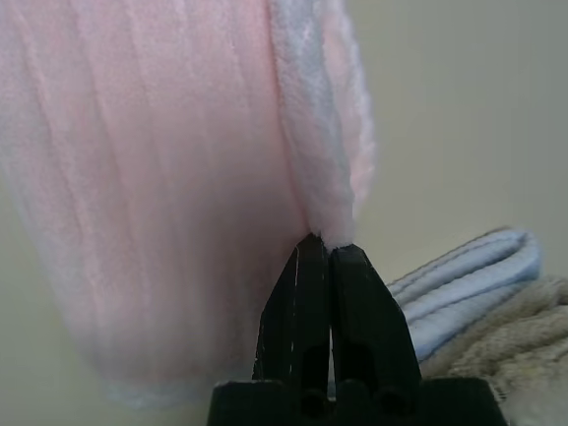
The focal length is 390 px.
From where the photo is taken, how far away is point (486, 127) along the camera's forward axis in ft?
0.676

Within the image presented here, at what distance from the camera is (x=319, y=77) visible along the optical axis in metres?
0.130

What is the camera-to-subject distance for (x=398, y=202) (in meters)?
0.184

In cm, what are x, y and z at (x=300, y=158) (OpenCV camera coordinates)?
(0.6, -1.9, 13.5)

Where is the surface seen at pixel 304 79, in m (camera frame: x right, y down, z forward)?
(0.007, -0.044, 0.127)

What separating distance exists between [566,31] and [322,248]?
221mm

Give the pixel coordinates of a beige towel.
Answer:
(525, 365)

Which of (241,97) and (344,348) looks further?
(241,97)

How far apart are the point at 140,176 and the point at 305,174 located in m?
0.056

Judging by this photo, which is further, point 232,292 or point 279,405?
point 232,292

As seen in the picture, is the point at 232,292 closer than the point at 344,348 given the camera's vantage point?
No

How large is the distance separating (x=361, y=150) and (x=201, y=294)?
8.2cm

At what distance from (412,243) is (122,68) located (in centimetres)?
14.7

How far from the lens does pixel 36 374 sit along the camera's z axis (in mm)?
122

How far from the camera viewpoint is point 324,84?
13.1cm

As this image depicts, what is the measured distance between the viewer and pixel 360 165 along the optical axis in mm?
153

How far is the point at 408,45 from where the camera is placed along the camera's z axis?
6.75 inches

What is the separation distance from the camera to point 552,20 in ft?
0.714
